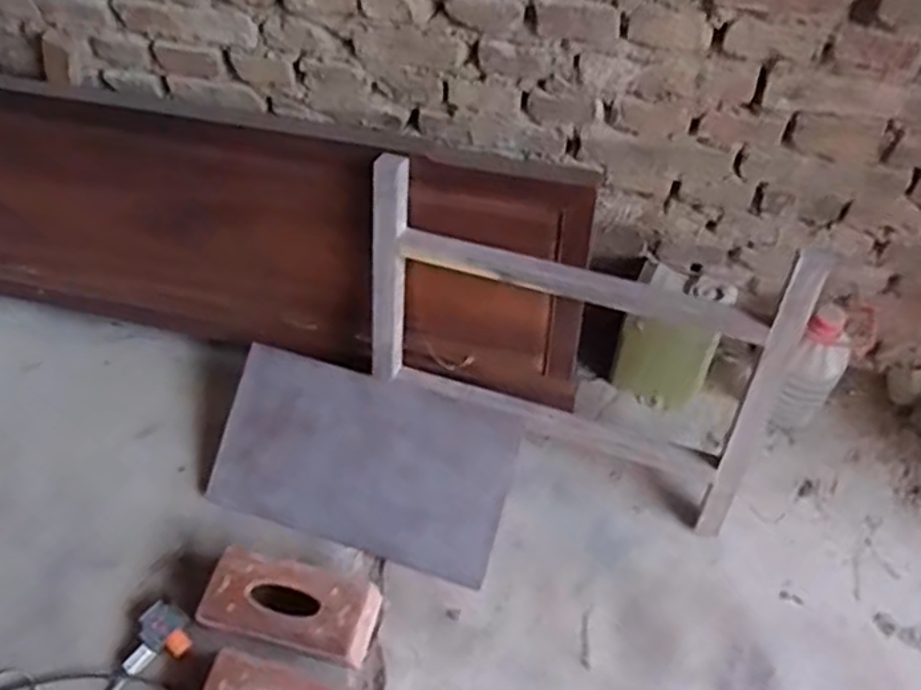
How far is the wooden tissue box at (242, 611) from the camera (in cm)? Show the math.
Edges: (209, 581), (374, 628)
Actual size ≈ 28.3 cm
Size in pixels = √((374 − 209)² + (628 − 581)²) = 172 px
Focal length ≈ 780 px
Depth = focal length × actual size ÷ size in pixels = 780 × 28.3 ÷ 172 = 128.3 cm
